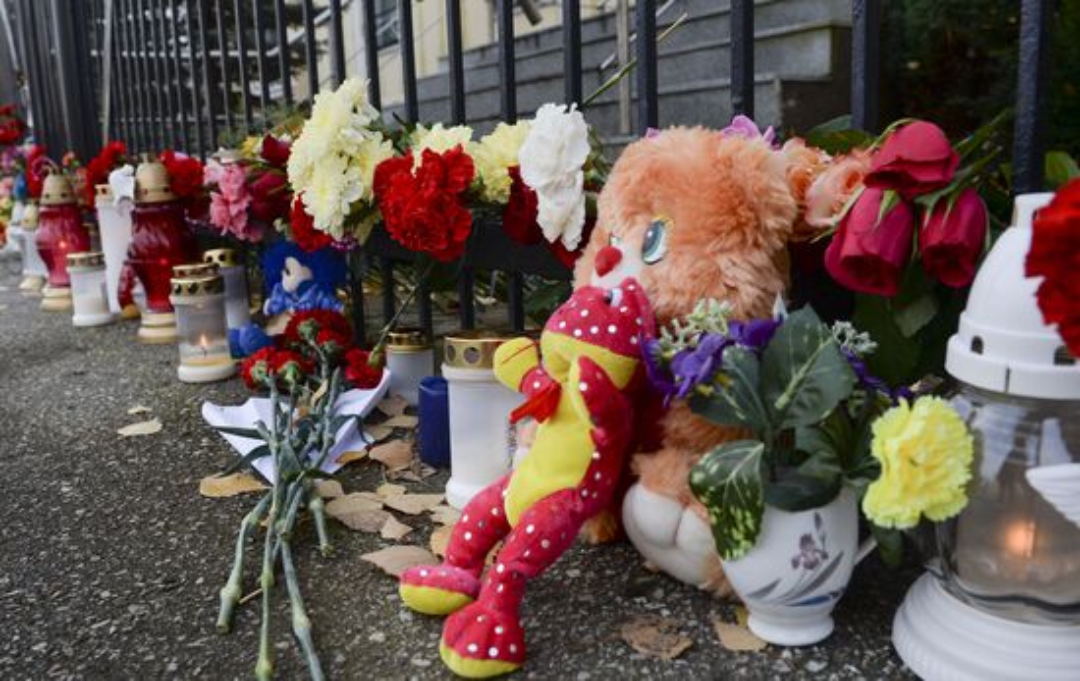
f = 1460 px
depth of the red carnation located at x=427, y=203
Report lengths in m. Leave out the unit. 1.12
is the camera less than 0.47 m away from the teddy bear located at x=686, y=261 No.
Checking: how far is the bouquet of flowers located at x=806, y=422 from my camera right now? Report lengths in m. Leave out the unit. 0.82
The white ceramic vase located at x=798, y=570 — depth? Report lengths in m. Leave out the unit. 0.83
